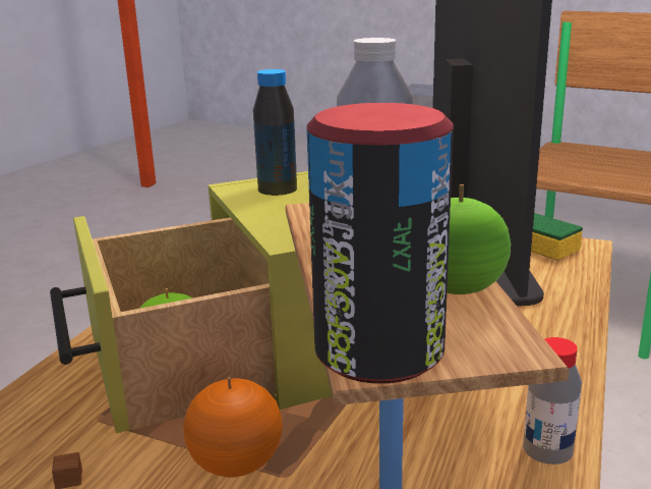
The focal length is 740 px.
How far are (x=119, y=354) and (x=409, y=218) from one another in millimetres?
410

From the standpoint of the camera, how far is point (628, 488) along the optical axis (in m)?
1.495

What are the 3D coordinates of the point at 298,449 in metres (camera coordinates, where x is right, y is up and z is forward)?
(-0.024, -0.182, 0.657)

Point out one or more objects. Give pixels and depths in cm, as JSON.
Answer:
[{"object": "sponge", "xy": [554, 237], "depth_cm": 101.9}, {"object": "cube", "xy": [67, 471], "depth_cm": 61.5}, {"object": "can", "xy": [379, 237], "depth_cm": 31.7}, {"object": "monitor", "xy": [495, 114], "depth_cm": 77.1}]

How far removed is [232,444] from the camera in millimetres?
587

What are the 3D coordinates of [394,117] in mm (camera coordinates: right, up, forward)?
(30, 56, 326)

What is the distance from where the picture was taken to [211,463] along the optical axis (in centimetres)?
59.5

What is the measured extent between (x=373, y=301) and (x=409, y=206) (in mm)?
47

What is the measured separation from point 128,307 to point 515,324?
55.0 cm

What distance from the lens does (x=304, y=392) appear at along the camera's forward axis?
71.9cm

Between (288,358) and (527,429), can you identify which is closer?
(527,429)

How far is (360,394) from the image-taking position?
1.138ft

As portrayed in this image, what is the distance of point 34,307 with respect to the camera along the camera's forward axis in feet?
7.711

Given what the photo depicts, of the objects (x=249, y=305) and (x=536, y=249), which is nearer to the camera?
(x=249, y=305)

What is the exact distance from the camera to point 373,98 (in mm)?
513

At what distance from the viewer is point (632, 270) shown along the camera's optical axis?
247.7 centimetres

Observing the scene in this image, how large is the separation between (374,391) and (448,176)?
0.106m
